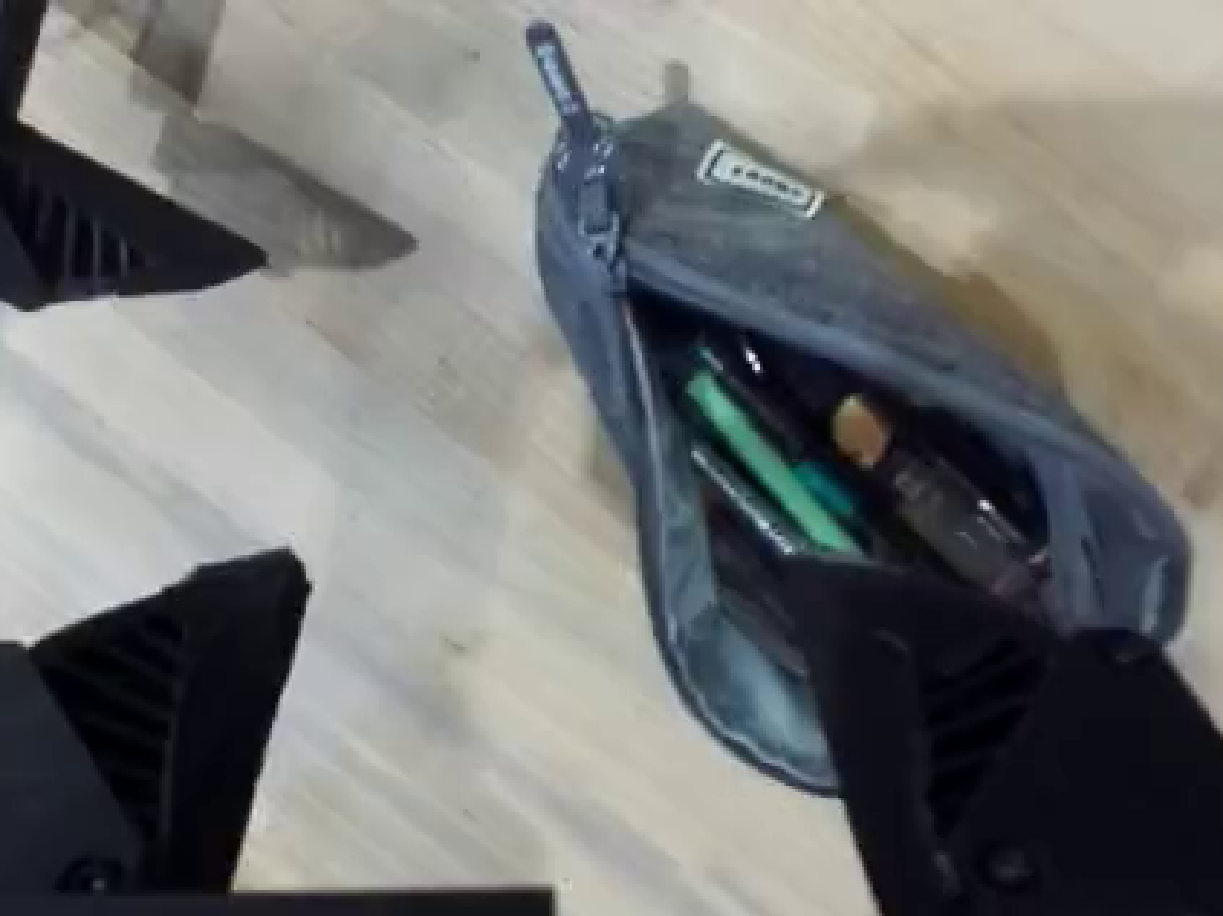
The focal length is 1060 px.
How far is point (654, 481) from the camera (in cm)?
30.5
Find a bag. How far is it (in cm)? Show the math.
Position in the image: (709, 273)
Edges: (645, 575), (899, 275)
Span in pixels = √((899 − 645)² + (575 − 275)²) = 393 px
Physical span ≈ 11.0 cm
Distance from the camera = focal length × physical span / span in pixels = 1060 × 11.0 / 393 = 29.7 cm
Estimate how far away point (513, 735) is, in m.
0.439
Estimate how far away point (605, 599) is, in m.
0.411
